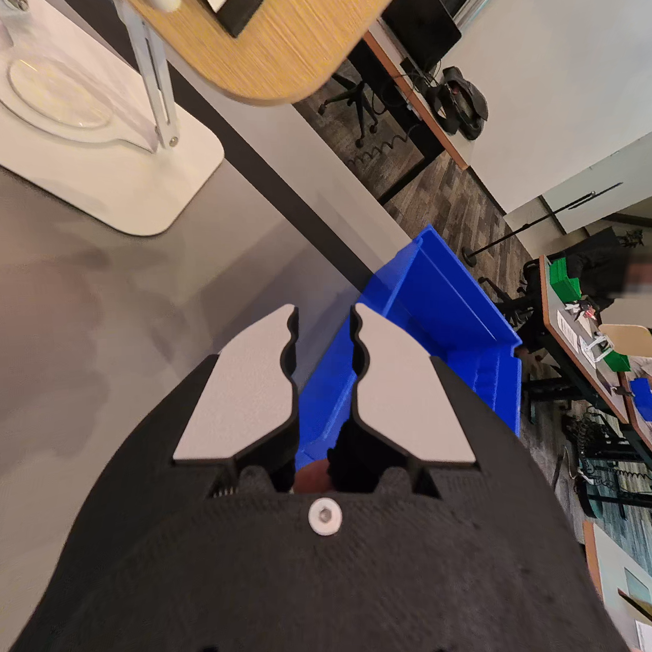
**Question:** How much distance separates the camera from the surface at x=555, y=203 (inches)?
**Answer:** 158.4

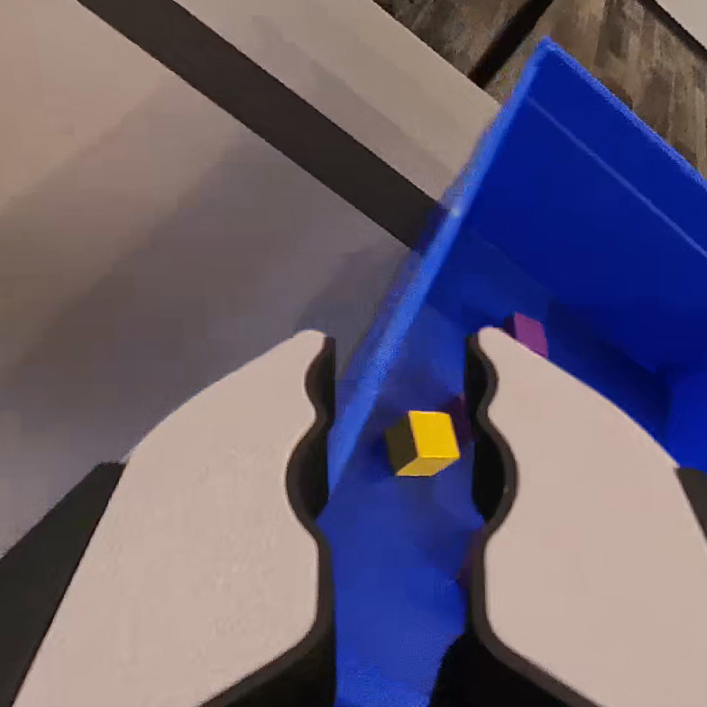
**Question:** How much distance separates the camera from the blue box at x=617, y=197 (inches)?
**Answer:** 14.6

